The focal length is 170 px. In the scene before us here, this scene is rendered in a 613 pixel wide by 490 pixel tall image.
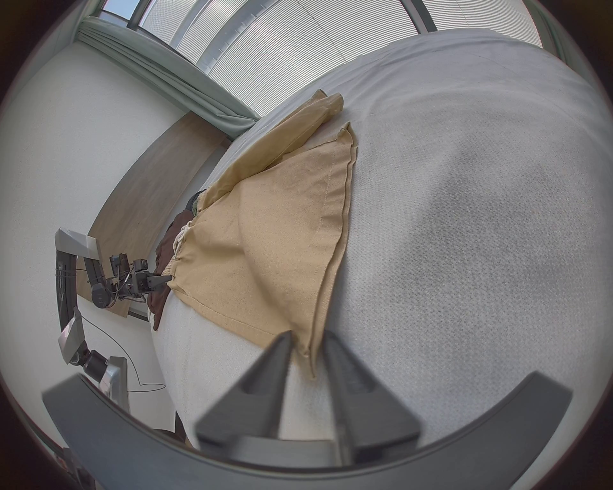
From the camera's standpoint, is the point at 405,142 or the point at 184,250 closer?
the point at 405,142

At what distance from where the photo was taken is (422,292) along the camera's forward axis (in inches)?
2.51

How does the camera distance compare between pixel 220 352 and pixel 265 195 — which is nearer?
pixel 220 352

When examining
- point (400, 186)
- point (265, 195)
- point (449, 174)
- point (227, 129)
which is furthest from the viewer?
point (227, 129)

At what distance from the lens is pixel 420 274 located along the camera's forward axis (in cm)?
6.8

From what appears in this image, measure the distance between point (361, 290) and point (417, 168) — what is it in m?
0.088

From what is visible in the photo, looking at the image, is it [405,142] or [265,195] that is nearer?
[405,142]

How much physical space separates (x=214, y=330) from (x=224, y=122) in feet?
4.610

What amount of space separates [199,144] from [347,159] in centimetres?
140.8

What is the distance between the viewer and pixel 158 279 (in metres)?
0.322

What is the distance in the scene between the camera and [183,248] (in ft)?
1.018

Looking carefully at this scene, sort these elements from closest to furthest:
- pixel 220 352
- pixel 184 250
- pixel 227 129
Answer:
pixel 220 352, pixel 184 250, pixel 227 129

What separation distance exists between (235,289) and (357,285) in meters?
0.126

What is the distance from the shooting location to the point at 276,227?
14.2 centimetres

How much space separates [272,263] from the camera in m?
0.117

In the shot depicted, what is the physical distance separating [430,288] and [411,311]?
0.013 m

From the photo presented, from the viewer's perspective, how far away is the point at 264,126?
62.0cm

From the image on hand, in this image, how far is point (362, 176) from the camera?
0.401 ft

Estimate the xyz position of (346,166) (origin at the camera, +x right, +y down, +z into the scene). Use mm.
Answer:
(36, -70, 135)

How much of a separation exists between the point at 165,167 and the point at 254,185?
3.718ft

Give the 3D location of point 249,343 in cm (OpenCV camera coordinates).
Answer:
(-4.6, 8.1, 12.2)

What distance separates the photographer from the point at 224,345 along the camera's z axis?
140 millimetres

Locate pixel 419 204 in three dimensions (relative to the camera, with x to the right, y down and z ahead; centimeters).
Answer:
(6.5, -2.4, 8.2)
